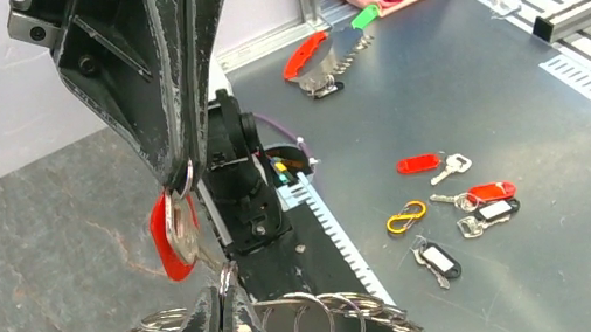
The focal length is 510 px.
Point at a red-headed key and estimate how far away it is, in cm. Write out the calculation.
Pixel: (491, 192)
Endpoints: (467, 196), (515, 187)
Size in pixels = sqrt((515 - 467)**2 + (196 - 187)**2) = 49 px
True size ~ 5.0 cm
Depth = focal length * true size / size in pixels = 510 * 5.0 / 49 = 52.0 cm
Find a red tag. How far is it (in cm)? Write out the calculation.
Pixel: (425, 163)
Endpoints: (397, 168), (439, 159)
Size in pixels = sqrt((439 - 397)**2 + (168 - 159)**2) = 43 px
True size ~ 5.0 cm
Depth = focal length * true size / size in pixels = 510 * 5.0 / 43 = 59.3 cm
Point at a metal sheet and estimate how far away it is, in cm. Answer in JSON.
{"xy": [569, 324], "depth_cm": 44.6}
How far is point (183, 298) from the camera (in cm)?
57.8
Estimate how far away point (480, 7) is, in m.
0.749
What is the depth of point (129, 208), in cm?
69.2
